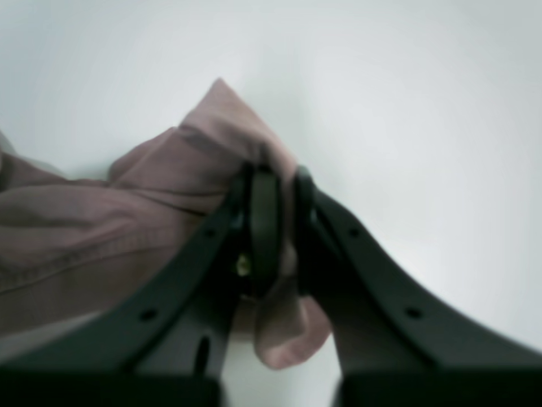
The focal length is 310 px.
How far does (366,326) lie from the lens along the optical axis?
66 mm

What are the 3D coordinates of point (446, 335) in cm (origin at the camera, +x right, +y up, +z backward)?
(3.0, -2.3, -5.2)

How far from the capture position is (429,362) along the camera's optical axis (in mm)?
48

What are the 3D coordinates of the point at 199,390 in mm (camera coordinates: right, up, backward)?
(-9, -25, -41)

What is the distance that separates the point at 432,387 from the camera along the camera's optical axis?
0.126 ft

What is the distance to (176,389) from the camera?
4.1cm

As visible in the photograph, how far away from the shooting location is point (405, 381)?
1.51 inches

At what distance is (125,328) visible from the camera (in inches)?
2.23

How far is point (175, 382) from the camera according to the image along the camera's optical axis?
4.0cm

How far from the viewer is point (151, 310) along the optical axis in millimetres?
62

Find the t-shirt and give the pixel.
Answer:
(88, 226)
